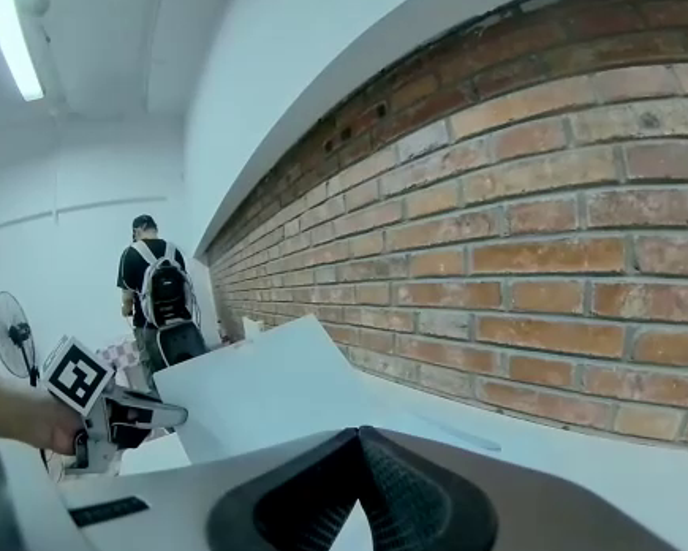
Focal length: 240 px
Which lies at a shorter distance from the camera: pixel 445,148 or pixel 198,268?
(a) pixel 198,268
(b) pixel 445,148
(b) pixel 445,148

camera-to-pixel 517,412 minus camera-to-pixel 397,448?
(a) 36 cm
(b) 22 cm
(b) 22 cm

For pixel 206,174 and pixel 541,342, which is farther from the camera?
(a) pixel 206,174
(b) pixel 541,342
(a) pixel 206,174

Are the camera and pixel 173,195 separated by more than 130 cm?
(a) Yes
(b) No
(a) Yes

